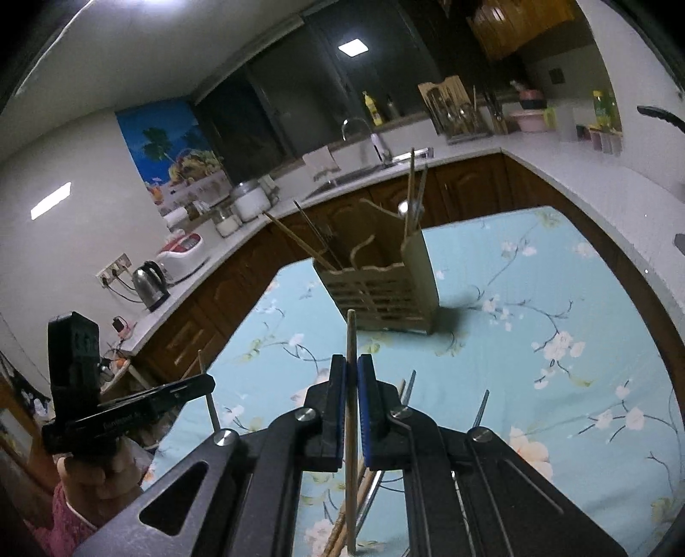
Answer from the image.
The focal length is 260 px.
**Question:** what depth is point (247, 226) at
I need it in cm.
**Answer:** 175.2 centimetres

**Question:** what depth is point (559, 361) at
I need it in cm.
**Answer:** 22.3 centimetres

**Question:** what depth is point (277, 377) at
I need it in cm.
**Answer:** 41.4 centimetres

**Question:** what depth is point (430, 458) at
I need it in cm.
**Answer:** 5.3 centimetres

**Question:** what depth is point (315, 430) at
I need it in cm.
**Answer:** 7.0 centimetres

